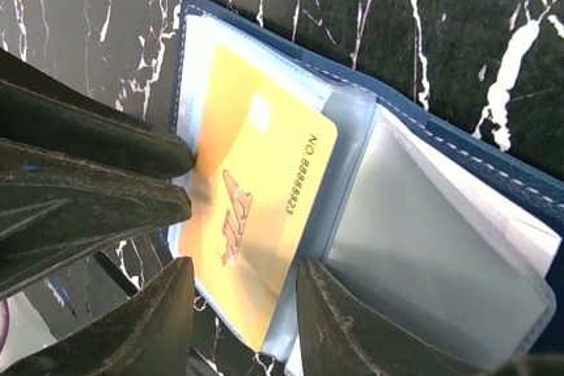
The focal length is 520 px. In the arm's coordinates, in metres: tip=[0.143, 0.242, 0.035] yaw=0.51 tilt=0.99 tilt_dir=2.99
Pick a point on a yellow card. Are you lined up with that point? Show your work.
Yellow card: pixel (264, 151)
Spot straight below the gripper: (265, 262)
Gap right in the picture ≈ -0.001 m
Gap up in the picture ≈ 0.033 m
Picture right, in the arm's axes = (cos(yaw), sin(yaw)) = (cos(0.51), sin(0.51)) = (0.873, 0.488)
Picture up, in the arm's axes = (-sin(yaw), cos(yaw)) = (-0.488, 0.873)
Move = gap right × picture right + gap up × picture up = -0.001 × (0.873, 0.488) + 0.033 × (-0.488, 0.873) = (-0.017, 0.028) m
Goal = tip + move = (0.143, 0.242) + (-0.017, 0.028) = (0.126, 0.270) m
Distance to move = √((-0.017)² + 0.028²) = 0.033 m
Lined up (within 0.02 m)? 0.033 ≥ 0.02, so no
